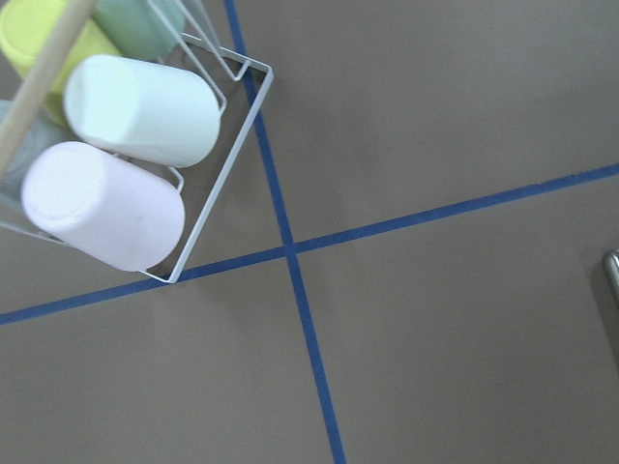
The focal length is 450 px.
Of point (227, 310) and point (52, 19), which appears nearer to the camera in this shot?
point (52, 19)

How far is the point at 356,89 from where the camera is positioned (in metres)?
0.43

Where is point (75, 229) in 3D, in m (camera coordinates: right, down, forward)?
(-0.136, -0.003, 0.261)

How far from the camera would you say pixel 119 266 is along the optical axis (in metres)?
0.32

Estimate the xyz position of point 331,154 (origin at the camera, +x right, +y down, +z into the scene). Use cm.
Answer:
(2.0, -7.6, 42.5)

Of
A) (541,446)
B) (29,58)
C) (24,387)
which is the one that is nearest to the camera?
(29,58)

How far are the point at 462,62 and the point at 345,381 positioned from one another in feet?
1.04

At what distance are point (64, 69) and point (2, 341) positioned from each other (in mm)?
275

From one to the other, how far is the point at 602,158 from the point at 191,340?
0.41m

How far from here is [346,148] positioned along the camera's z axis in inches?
16.73

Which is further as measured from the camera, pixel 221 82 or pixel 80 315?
pixel 221 82

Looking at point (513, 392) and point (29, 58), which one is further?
point (513, 392)

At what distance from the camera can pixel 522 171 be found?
41.0cm

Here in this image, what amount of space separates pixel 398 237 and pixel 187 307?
20.2cm

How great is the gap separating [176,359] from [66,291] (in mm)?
124

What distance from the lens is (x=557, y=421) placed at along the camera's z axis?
0.37 meters

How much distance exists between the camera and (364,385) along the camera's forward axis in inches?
15.23

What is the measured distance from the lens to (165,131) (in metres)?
0.30

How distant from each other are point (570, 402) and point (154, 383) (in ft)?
1.17

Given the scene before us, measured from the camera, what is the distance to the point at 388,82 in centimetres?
43.4

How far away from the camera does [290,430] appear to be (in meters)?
0.38

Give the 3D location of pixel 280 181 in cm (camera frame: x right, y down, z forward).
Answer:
(-2.7, -5.0, 42.4)

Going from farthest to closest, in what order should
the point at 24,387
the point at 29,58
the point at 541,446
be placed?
1. the point at 24,387
2. the point at 541,446
3. the point at 29,58
